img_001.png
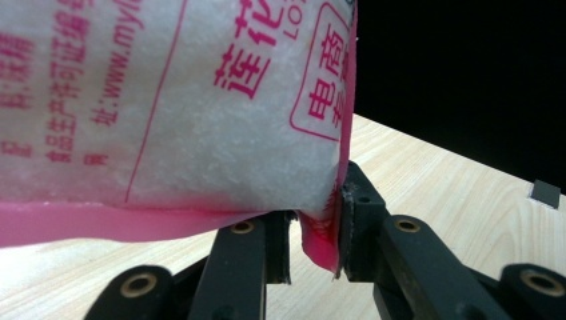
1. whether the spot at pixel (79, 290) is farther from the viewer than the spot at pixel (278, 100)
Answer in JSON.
{"value": true}
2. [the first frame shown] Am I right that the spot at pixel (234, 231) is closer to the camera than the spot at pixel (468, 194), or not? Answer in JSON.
{"value": true}
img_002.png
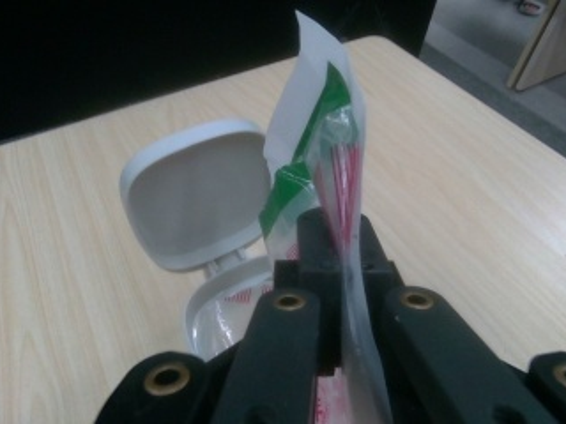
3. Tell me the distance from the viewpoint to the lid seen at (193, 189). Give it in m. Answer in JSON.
{"value_m": 0.173}
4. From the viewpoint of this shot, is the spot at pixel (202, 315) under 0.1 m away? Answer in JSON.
{"value": false}
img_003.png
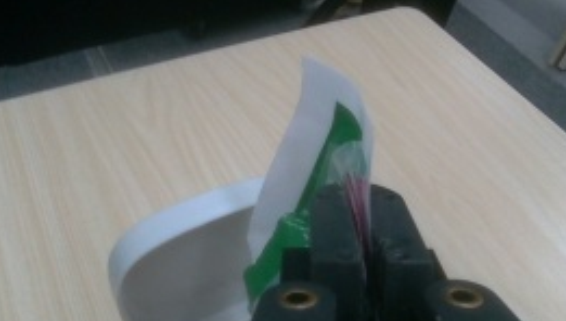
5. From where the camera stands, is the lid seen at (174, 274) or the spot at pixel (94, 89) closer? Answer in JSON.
{"value": "lid seen at (174, 274)"}
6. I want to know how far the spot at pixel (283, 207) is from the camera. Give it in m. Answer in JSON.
{"value_m": 0.138}
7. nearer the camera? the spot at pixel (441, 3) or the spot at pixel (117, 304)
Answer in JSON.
{"value": "spot at pixel (117, 304)"}
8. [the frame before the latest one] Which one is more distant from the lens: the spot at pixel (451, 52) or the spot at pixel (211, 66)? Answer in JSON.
{"value": "spot at pixel (451, 52)"}
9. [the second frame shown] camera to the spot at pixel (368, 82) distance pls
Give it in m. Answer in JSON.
{"value_m": 0.499}
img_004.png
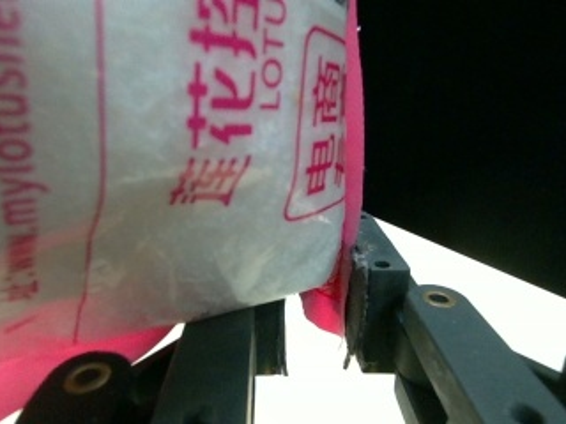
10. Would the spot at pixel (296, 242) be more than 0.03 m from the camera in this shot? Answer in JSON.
{"value": true}
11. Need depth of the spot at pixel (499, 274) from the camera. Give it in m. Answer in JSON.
{"value_m": 0.315}
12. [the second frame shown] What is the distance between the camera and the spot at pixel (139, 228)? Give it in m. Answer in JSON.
{"value_m": 0.170}
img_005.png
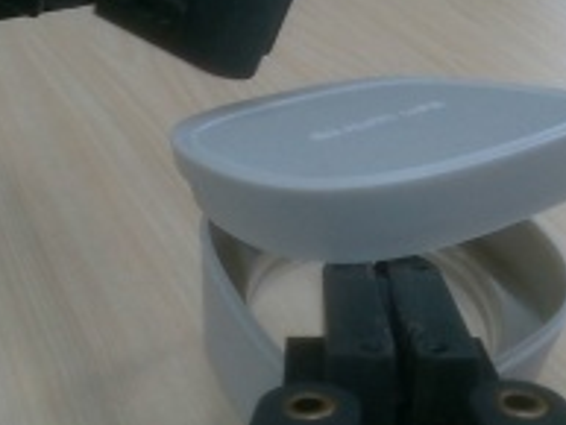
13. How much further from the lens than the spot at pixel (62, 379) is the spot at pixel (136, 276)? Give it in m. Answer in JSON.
{"value_m": 0.038}
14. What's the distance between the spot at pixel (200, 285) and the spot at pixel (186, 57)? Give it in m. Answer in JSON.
{"value_m": 0.126}
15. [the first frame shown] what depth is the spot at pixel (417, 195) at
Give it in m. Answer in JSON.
{"value_m": 0.248}
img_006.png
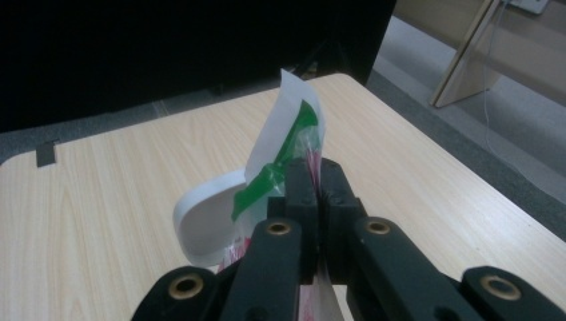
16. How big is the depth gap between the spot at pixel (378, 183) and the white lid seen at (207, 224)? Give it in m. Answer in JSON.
{"value_m": 0.237}
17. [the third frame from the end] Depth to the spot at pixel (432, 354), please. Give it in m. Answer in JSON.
{"value_m": 0.062}
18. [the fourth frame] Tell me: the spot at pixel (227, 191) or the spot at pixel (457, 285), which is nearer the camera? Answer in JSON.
{"value": "spot at pixel (227, 191)"}
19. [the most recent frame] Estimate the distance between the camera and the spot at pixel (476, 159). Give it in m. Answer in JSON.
{"value_m": 1.376}
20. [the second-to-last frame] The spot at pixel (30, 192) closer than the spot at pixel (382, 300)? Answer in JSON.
{"value": false}
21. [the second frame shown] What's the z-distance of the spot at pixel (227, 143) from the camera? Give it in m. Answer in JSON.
{"value_m": 0.165}
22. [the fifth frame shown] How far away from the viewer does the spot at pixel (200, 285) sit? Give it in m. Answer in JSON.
{"value_m": 0.266}
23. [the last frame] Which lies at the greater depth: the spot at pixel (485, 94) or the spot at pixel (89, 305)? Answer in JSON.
{"value": "spot at pixel (485, 94)"}
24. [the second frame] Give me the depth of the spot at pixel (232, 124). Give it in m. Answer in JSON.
{"value_m": 0.165}
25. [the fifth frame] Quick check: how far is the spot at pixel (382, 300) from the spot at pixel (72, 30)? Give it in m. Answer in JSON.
{"value_m": 0.384}
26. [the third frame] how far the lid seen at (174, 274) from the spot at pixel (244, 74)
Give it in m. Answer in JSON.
{"value_m": 0.339}
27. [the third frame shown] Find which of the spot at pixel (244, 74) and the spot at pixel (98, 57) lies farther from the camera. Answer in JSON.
{"value": "spot at pixel (98, 57)"}
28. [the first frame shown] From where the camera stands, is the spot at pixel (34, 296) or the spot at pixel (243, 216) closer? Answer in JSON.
{"value": "spot at pixel (243, 216)"}
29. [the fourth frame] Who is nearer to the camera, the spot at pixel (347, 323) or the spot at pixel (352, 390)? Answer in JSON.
{"value": "spot at pixel (347, 323)"}
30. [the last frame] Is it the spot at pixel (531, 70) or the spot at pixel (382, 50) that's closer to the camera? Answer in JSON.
{"value": "spot at pixel (531, 70)"}
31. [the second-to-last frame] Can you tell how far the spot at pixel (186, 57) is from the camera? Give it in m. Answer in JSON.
{"value_m": 0.160}
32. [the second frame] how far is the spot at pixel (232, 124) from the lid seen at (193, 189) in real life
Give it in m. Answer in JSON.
{"value_m": 0.034}
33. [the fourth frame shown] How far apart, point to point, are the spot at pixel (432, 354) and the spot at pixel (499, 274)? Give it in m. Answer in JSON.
{"value_m": 0.297}
